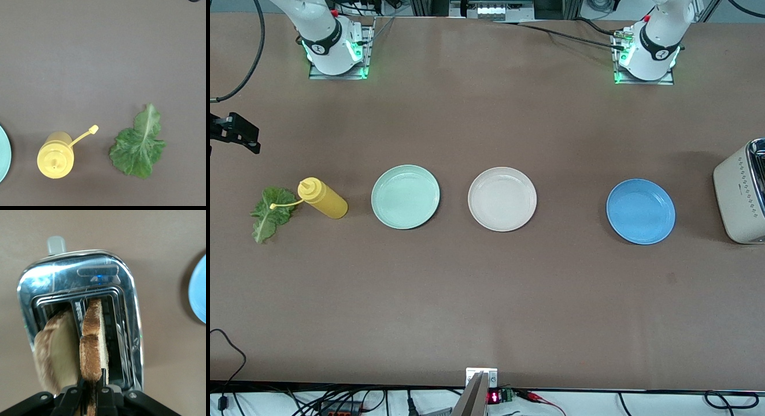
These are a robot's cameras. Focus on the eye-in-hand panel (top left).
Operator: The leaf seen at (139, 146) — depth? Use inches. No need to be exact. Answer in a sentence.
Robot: The distance from the camera to the leaf seen at (139, 146) is 21 inches.
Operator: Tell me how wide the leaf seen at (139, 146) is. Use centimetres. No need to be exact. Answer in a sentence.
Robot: The true width of the leaf seen at (139, 146) is 11 centimetres.
